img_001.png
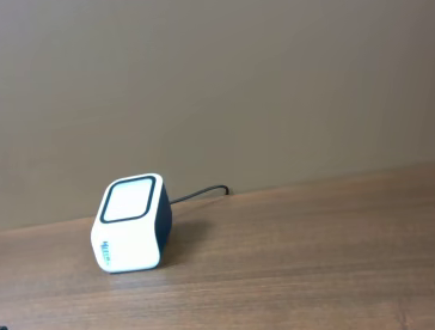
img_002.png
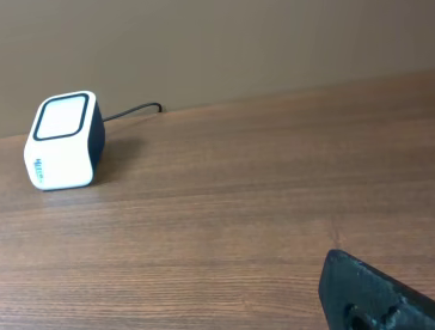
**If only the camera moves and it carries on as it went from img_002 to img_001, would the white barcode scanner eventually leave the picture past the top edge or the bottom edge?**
the bottom edge

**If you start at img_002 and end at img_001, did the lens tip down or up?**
up

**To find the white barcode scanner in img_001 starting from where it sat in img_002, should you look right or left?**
right

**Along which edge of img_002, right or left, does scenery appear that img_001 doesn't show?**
right

